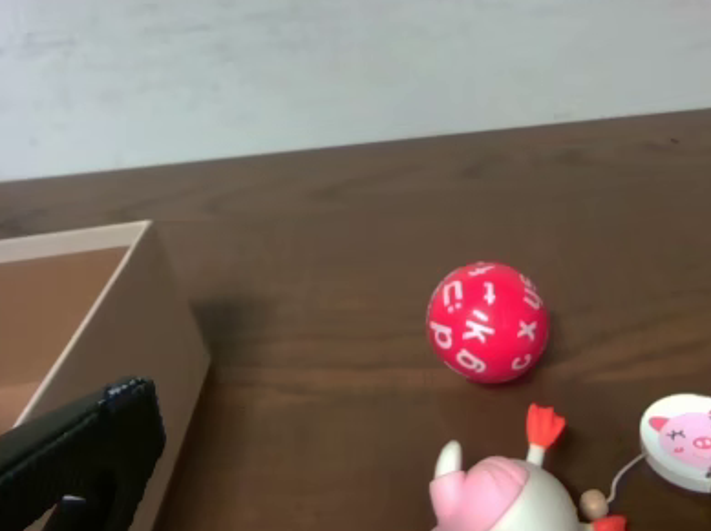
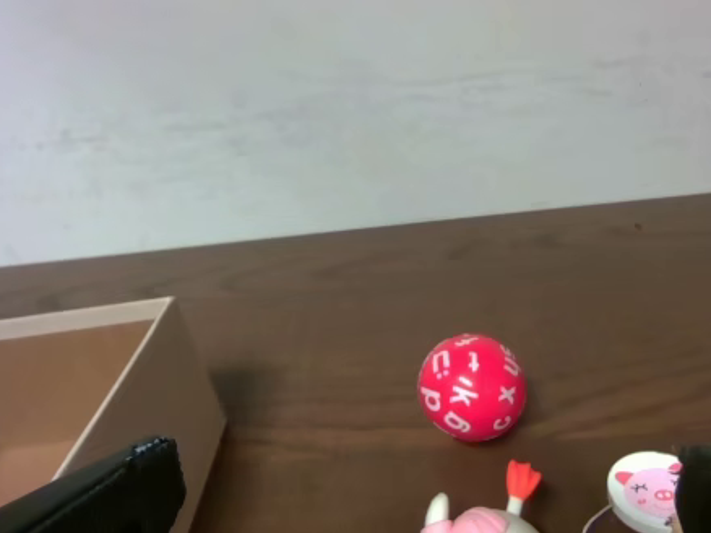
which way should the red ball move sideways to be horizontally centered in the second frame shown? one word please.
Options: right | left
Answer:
left
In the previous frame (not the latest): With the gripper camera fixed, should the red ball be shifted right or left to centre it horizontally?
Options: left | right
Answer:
left
